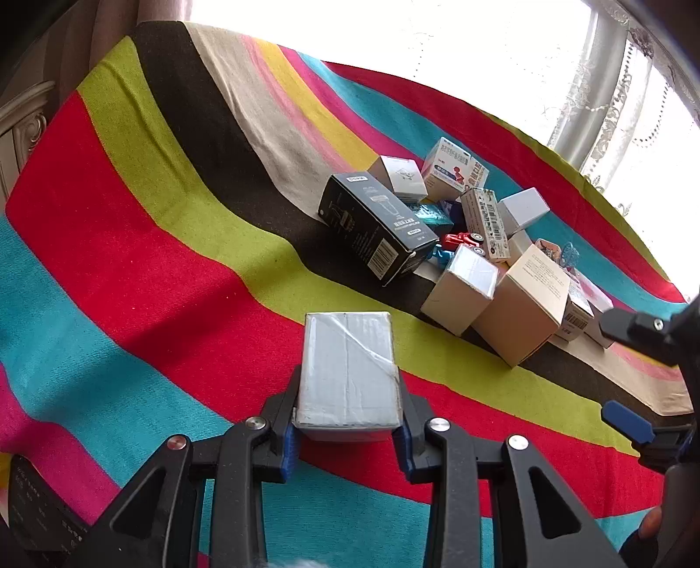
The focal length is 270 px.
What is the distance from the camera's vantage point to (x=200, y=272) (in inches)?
4.95

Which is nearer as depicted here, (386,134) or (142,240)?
(142,240)

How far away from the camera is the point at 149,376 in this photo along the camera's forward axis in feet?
0.339

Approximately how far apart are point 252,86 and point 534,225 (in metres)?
0.365

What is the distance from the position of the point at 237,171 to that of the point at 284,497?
0.193 metres

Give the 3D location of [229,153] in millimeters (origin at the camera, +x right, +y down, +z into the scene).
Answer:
(-78, -101, 152)

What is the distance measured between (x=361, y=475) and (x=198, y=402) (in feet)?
0.270

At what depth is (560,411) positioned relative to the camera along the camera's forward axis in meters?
0.142

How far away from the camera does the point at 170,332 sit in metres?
0.110

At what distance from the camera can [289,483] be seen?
9.5cm

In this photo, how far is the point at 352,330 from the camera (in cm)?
10.2

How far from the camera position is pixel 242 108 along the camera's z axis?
0.479 ft

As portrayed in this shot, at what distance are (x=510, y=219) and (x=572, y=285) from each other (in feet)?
0.313

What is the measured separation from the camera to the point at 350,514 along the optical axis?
0.089 m

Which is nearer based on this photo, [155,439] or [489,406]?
[155,439]

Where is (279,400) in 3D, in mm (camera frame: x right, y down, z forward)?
(-24, 36, 92)

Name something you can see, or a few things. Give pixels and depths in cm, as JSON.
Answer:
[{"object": "cream box", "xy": [523, 302], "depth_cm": 14.0}, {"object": "grey taped box", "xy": [348, 367], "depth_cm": 9.3}, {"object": "black box", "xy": [376, 230], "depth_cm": 17.0}, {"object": "striped cloth", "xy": [153, 219], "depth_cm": 12.2}, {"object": "small grey box", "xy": [464, 291], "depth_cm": 14.8}]

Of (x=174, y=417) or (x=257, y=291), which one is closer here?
(x=174, y=417)
